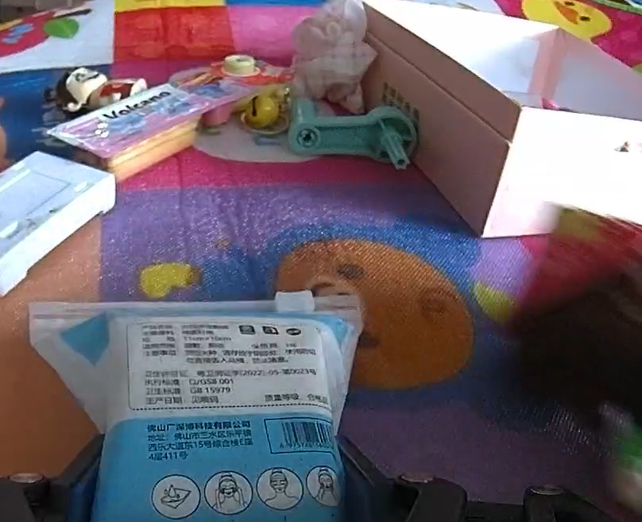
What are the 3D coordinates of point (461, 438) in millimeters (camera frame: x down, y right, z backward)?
(56, 47, -185)

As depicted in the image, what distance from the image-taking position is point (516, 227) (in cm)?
28.6

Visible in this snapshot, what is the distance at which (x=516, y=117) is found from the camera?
0.247 m

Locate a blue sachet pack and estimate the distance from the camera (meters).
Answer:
(217, 420), 0.116 meters

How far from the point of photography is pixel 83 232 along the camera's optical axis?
236mm

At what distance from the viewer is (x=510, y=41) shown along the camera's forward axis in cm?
44.1

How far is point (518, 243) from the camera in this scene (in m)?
0.285

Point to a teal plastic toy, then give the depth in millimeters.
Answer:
[348, 134], 321 millimeters

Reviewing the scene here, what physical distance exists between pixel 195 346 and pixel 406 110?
0.241 metres

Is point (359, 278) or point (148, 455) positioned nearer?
point (148, 455)

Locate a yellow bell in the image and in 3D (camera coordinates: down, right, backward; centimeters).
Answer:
(262, 112), at (-8.5, -3.2, -33.4)

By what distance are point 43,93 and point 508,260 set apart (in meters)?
0.299

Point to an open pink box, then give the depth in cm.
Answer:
[606, 158], 28.1 cm

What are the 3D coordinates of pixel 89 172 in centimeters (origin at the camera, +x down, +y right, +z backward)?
(-4.0, -10.0, -24.4)

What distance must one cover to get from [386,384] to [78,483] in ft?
0.399

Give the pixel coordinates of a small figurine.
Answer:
[90, 88]

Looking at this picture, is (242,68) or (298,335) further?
(242,68)

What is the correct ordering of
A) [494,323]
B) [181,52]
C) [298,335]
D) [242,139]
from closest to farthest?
1. [298,335]
2. [494,323]
3. [242,139]
4. [181,52]

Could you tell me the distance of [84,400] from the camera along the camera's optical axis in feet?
0.548

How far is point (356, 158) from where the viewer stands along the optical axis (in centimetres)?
32.9

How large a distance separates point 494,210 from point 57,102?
9.65 inches

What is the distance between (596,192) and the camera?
29.2 centimetres
